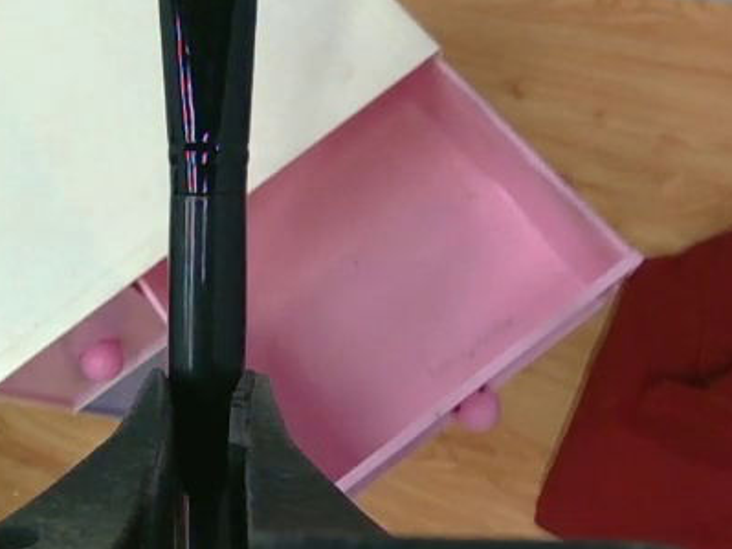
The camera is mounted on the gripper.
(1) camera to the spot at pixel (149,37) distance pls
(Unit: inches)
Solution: Around 13.1 inches.
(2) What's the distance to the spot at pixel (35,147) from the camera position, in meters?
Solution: The depth is 0.327 meters.
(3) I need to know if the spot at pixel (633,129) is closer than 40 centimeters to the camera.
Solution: no
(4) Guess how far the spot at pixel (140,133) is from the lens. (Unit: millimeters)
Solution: About 321 millimeters.
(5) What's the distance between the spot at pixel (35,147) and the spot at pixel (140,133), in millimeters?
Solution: Around 49 millimeters.
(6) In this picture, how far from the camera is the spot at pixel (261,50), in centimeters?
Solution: It's 32.3 centimeters away.
